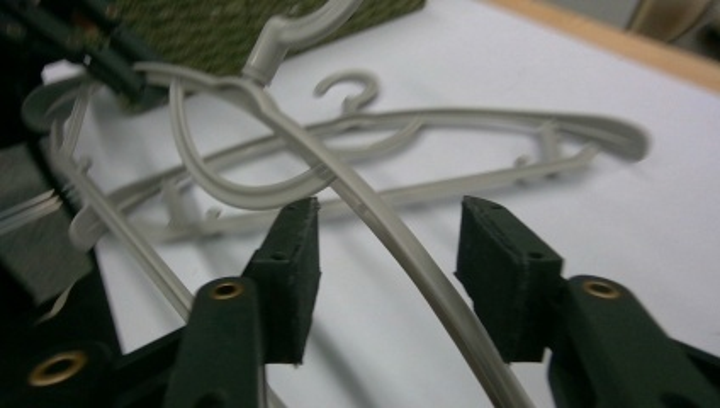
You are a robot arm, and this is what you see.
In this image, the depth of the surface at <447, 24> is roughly 44.0 centimetres.
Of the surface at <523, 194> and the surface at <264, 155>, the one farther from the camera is the surface at <264, 155>.
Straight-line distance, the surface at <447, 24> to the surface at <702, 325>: 37.8 centimetres.
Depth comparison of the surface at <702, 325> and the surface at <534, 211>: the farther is the surface at <534, 211>.
